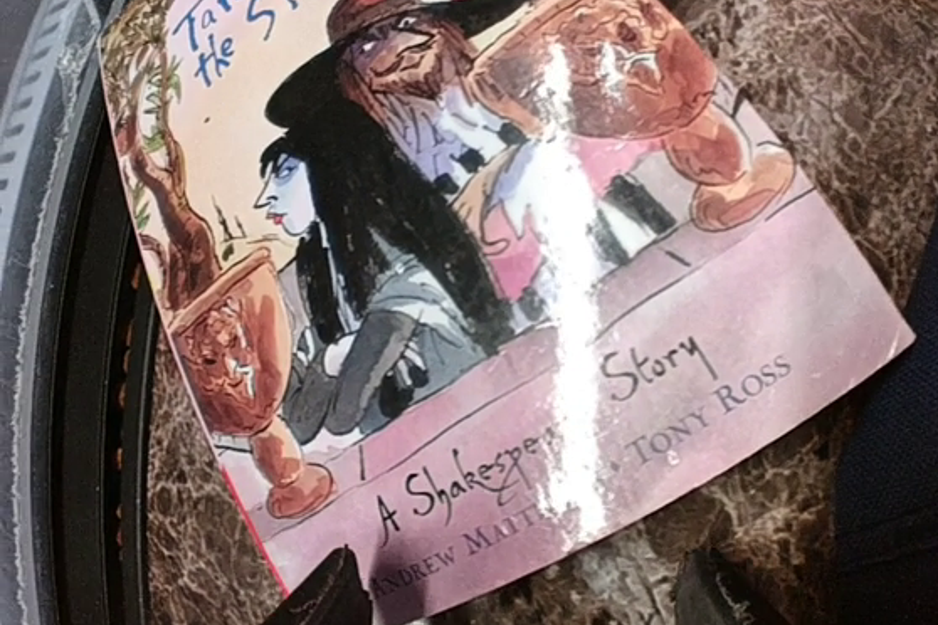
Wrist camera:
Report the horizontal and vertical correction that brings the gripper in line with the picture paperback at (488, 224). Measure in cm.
About 0.6 cm to the left and 5.5 cm up.

